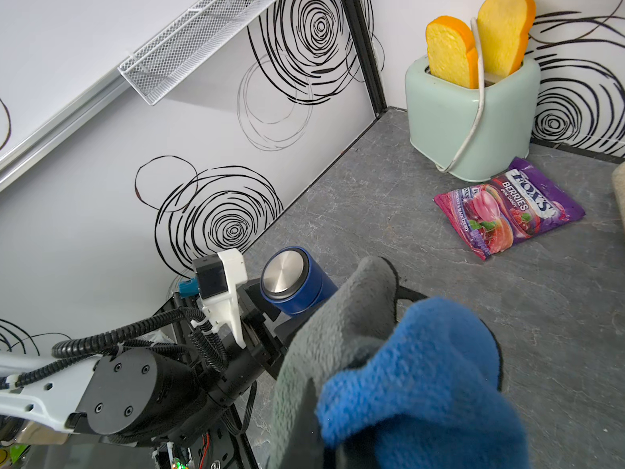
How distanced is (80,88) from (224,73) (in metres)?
0.238

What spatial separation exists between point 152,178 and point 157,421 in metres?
0.463

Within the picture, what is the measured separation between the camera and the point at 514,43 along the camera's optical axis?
1.186 ft

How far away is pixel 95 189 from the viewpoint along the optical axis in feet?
1.735

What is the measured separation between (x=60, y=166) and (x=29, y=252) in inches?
6.49

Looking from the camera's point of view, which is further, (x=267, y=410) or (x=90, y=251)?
(x=90, y=251)

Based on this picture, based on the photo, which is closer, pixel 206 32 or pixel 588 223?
pixel 588 223

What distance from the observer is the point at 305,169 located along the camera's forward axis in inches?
30.10

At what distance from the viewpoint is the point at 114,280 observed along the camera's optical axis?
2.035 ft

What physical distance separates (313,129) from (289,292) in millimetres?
571

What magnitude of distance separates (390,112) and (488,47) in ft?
1.131

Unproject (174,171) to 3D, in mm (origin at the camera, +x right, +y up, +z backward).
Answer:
(-293, 125, -590)

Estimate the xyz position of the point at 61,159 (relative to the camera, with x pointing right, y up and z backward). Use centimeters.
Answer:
(-42.9, 12.0, -48.5)

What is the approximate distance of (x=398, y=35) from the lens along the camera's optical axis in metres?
0.601

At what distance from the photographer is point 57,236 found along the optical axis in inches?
20.84

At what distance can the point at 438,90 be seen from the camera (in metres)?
0.431

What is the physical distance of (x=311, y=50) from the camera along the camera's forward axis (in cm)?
63.4

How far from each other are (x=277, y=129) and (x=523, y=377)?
64.3 centimetres

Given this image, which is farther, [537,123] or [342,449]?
[537,123]

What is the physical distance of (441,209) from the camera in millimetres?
469

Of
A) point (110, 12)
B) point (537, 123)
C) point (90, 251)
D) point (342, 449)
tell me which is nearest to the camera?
point (342, 449)

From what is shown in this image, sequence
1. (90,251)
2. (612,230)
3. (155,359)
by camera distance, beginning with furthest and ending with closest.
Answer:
(90,251) → (612,230) → (155,359)

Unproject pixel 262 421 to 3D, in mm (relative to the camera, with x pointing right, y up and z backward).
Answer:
(-79, -282, -438)
